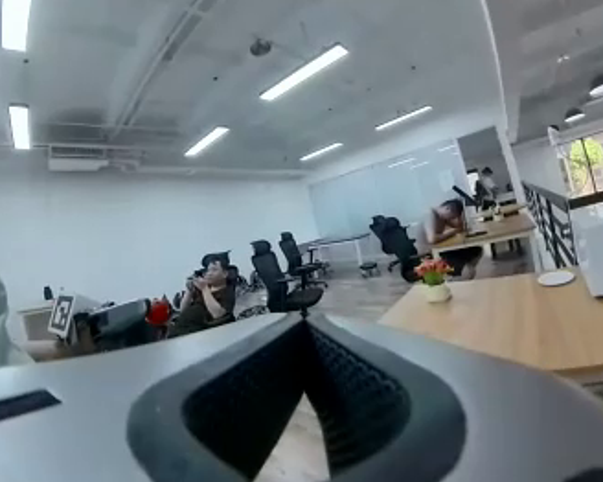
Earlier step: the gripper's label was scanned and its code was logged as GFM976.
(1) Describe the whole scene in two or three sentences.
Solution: This is a bright, open office with white walls, long ceiling lights and several black swivel chairs. One person sits low on the left with their hands raised near their face, another leans over a table on the right, and someone else is further back. The dark, textured fingers of a gripper fill the bottom middle of the view.
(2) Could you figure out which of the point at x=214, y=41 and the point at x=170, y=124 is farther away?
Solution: The point at x=170, y=124.
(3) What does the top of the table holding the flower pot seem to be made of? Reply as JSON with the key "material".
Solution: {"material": "wood"}
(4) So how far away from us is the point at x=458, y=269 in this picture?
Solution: Approximately 8.4 ft.
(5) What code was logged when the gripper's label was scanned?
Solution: GFM976
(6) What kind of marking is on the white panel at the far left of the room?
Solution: A black and white square marker pattern
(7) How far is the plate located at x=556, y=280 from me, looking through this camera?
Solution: Approximately 3.0 ft.
